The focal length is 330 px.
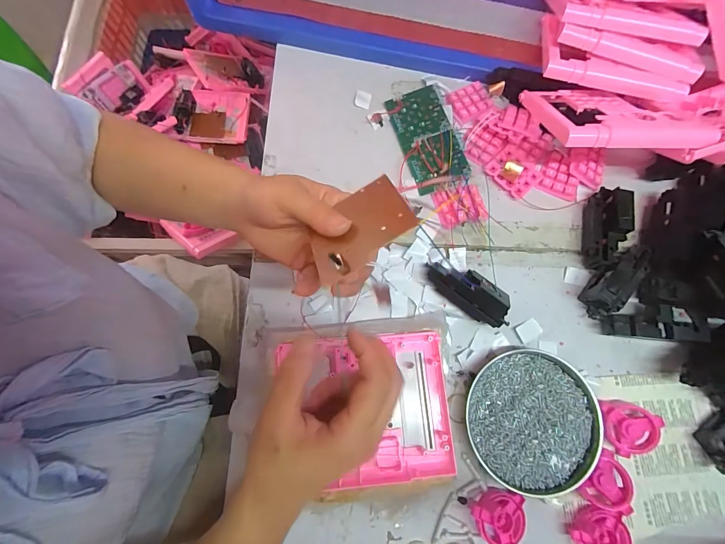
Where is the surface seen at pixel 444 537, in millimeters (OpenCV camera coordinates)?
(81, 263, 327)

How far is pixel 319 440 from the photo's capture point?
0.200 m

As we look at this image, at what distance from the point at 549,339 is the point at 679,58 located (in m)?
0.362

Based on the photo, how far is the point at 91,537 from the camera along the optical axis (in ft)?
0.712

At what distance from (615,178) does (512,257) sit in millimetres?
184

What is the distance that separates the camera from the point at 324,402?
24.4cm

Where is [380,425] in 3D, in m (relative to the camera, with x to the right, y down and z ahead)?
(0.012, 0.101, 0.218)

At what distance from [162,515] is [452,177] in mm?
511

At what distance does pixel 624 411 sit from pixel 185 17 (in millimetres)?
1438

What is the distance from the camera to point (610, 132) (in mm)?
335

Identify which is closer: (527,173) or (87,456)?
(87,456)

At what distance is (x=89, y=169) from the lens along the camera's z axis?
31.0 centimetres

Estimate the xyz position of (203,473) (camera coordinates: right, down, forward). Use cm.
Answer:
(-19.0, 24.0, 39.4)

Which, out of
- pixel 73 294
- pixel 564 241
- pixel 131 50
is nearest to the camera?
pixel 73 294

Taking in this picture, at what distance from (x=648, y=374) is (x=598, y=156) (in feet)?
0.880

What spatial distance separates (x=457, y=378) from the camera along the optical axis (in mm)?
366

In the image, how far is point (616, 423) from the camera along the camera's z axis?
0.347 m

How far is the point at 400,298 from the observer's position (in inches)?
15.18

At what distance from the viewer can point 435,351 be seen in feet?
1.114

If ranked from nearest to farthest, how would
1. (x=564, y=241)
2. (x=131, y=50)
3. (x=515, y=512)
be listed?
(x=515, y=512), (x=564, y=241), (x=131, y=50)

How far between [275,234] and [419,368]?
0.195 m

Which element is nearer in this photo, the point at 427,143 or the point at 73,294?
the point at 73,294

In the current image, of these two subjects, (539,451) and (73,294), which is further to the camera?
(539,451)
